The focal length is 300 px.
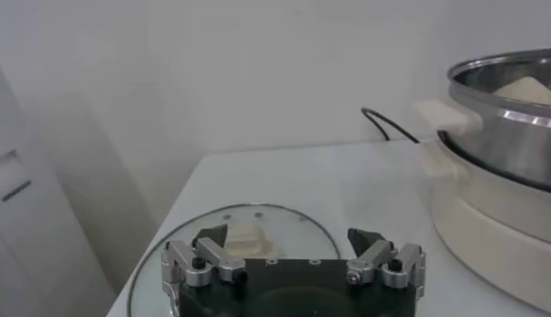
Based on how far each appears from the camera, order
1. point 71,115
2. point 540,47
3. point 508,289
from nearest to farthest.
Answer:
point 508,289 → point 540,47 → point 71,115

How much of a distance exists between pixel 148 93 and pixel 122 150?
0.574 feet

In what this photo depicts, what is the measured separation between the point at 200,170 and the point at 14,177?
34.6 centimetres

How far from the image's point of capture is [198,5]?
0.598 meters

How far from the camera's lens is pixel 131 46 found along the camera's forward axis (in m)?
0.639

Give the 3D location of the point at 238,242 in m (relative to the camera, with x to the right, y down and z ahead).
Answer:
(-0.049, 0.111, 0.395)

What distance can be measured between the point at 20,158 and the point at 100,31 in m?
0.303

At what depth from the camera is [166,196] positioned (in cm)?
81.2

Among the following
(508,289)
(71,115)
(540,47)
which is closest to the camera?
(508,289)

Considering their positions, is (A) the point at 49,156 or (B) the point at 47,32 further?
(A) the point at 49,156

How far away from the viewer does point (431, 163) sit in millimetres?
359

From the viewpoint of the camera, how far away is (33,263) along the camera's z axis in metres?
0.581

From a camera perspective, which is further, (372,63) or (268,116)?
(268,116)

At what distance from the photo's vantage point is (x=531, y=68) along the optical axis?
0.431 meters

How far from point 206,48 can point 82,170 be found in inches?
18.75

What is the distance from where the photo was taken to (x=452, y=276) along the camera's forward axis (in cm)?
36.7

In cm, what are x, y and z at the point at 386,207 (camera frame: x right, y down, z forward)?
(18.5, 8.2, 49.7)

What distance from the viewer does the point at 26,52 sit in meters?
0.652

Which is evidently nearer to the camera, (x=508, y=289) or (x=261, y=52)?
(x=508, y=289)

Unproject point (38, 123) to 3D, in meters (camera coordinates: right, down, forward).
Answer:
(-0.588, -0.086, 0.726)

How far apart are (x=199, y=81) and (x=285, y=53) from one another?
20.0 cm

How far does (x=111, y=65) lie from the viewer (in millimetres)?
658

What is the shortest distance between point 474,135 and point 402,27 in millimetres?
375
